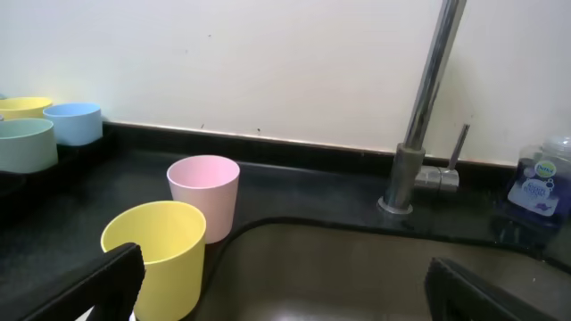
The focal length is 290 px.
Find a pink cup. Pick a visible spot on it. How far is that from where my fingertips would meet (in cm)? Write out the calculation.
Where the fingertips would meet: pixel (285, 253), depth ≈ 9.9 cm
Pink cup: pixel (202, 175), depth ≈ 33.8 cm
Ahead = object depth − fingertip depth = 33.8 − 9.9 = 23.9 cm
Right of the fingertips ≈ -9.4 cm
Down from the fingertips ≈ -1.7 cm
Distance = √(ahead² + right² + down²) = √(23.9² + (-9.4)² + (-1.7)²) = 25.7 cm
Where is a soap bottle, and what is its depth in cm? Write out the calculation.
Location: (540, 188)
Opposite edges: (538, 145), (538, 223)
Size in pixels = 223 − 145 = 78 px
True size ≈ 11.9 cm
Distance from the camera = focal length × true size / size in pixels = 290 × 11.9 / 78 = 44.2 cm
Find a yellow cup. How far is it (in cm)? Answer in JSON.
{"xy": [163, 226], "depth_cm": 26.4}
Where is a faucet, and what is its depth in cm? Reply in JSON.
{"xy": [411, 175], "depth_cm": 39.6}
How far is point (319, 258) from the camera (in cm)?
37.7
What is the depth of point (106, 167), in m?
0.475
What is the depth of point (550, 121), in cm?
46.9
